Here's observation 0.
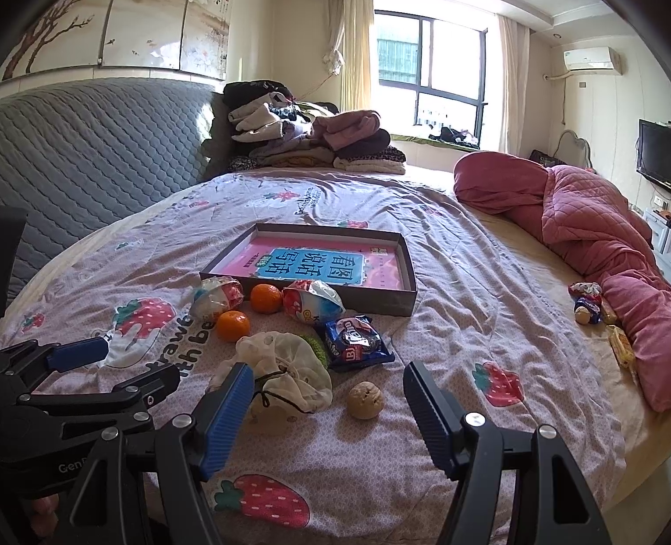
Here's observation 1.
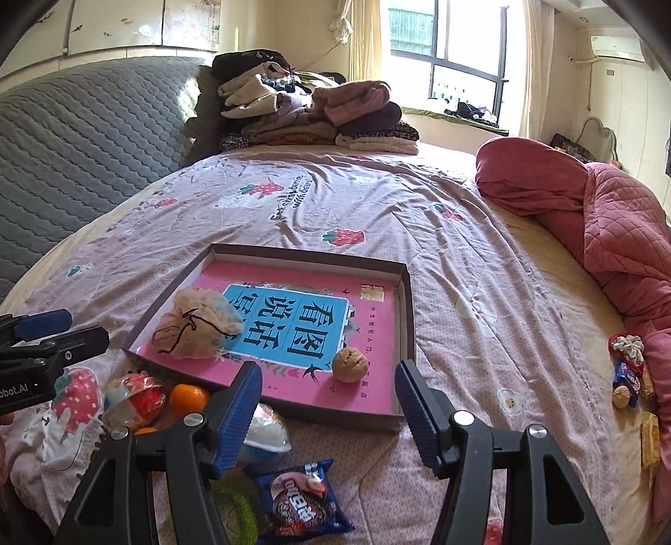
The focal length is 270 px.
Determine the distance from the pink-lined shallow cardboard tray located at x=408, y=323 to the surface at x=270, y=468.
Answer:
About 20.2 cm, straight-line.
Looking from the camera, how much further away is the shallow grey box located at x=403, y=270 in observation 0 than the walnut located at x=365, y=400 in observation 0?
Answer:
It's 22.6 cm farther away.
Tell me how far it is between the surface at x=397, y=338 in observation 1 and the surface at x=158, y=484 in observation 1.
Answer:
Roughly 28.5 cm.
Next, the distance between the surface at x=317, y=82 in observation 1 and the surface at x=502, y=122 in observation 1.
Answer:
Looks like 238.0 cm.
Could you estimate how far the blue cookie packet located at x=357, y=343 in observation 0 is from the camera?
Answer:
It's about 25.7 cm away.
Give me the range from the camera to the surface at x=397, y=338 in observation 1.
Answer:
About 28.5 cm.
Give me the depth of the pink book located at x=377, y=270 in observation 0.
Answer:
That's 43.7 cm.
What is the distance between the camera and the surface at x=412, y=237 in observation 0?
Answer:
Roughly 58.5 cm from the viewpoint.
